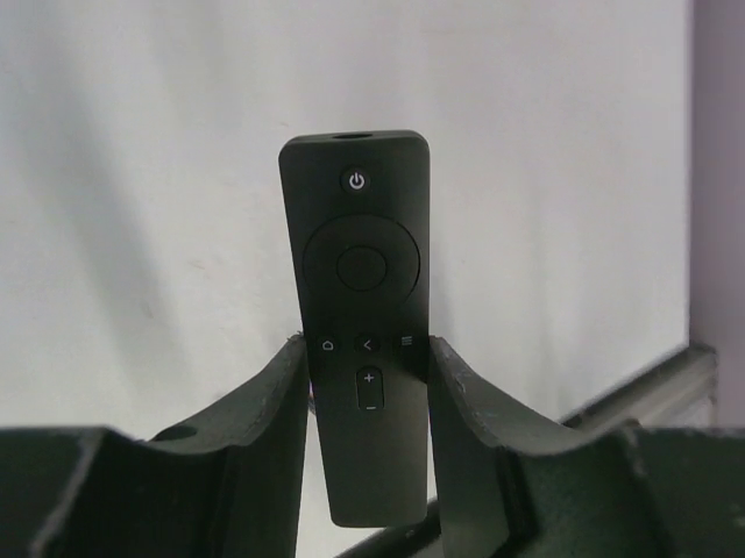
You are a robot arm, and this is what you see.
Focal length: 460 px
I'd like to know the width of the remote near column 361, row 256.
3.7 centimetres.
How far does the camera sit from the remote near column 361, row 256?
12.5 centimetres.
